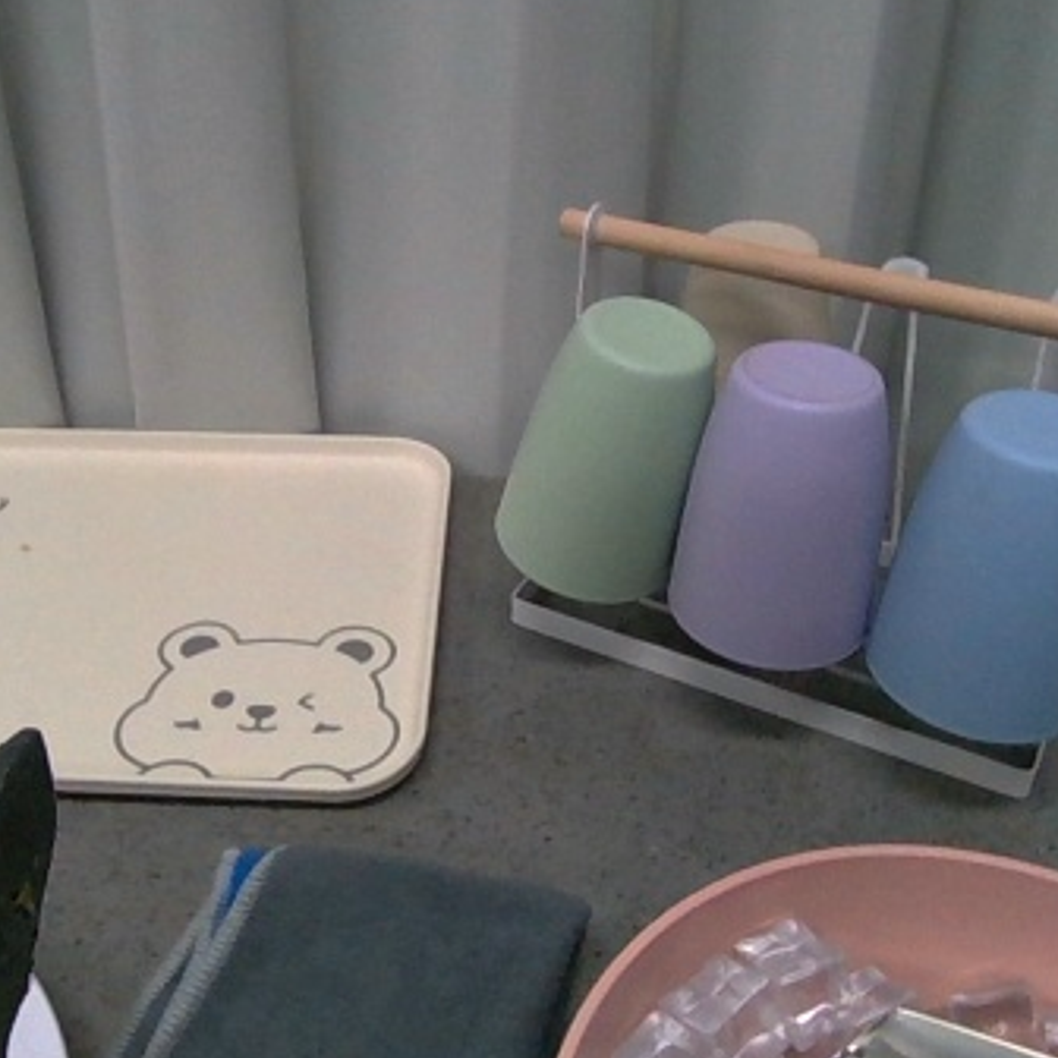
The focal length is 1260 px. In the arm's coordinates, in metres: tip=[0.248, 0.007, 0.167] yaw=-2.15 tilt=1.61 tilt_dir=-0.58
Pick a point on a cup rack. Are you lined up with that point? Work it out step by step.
Cup rack: at (832, 700)
Where the gripper would land, going straight down: below the picture
Gap right in the picture: about 0.142 m
Gap up in the picture: about 0.332 m
Picture right, in the arm's axes = (cos(yaw), sin(yaw)) = (cos(-2.15), sin(-2.15)) = (-0.547, -0.837)
Picture up, in the arm's axes = (-sin(yaw), cos(yaw)) = (0.837, -0.547)
Move = gap right * picture right + gap up * picture up = 0.142 * (-0.547, -0.837) + 0.332 * (0.837, -0.547) = (0.200, -0.300) m
New position = tip + move = (0.248, 0.007) + (0.200, -0.300) = (0.448, -0.293) m
Length of the move = sqrt(0.200^2 + (-0.300)^2) = 0.361 m
Lined up (within 0.02 m)? 0.361 >= 0.02, so no
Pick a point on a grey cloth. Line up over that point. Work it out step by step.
Grey cloth: at (344, 1040)
Where the gripper would land, going straight down: below the picture
Gap right in the picture: about -0.044 m
Gap up in the picture: about 0.178 m
Picture right, in the arm's axes = (cos(yaw), sin(yaw)) = (cos(-2.15), sin(-2.15)) = (-0.547, -0.837)
Picture up, in the arm's axes = (-sin(yaw), cos(yaw)) = (0.837, -0.547)
Move = gap right * picture right + gap up * picture up = -0.044 * (-0.547, -0.837) + 0.178 * (0.837, -0.547) = (0.173, -0.061) m
New position = tip + move = (0.248, 0.007) + (0.173, -0.061) = (0.421, -0.054) m
Length of the move = sqrt(0.173^2 + (-0.061)^2) = 0.183 m
Lined up before moving (within 0.02 m)? 0.183 >= 0.02, so no
